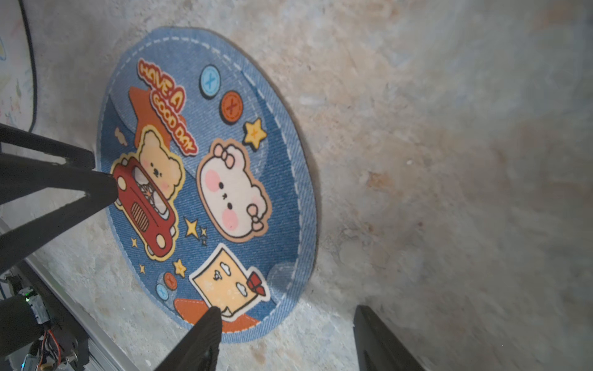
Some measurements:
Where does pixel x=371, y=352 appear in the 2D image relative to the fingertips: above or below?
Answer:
Below.
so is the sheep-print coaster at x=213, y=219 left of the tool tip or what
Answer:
Yes.
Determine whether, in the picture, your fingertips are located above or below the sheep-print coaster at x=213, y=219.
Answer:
Below.
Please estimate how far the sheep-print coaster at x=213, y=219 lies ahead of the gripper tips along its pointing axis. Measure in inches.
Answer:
1.7
